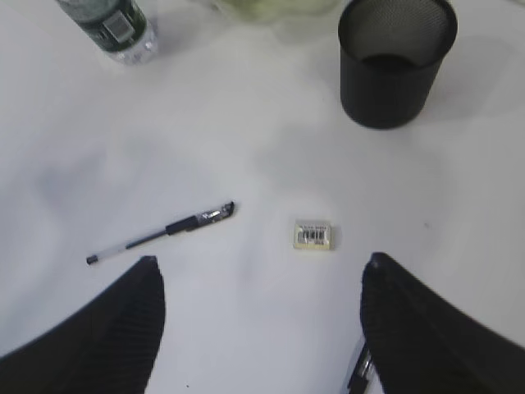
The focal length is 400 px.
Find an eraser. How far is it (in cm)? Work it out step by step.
Position in the image: (312, 235)
Edges: (294, 234), (333, 236)
Size in pixels = √((333 - 294)² + (236 - 234)²) = 39 px
Physical size ≈ 3.4 cm
Distance = focal length × physical size / size in pixels = 400 × 3.4 / 39 = 34.9 cm
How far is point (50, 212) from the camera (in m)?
0.429
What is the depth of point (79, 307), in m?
0.389
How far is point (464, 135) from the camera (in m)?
0.363
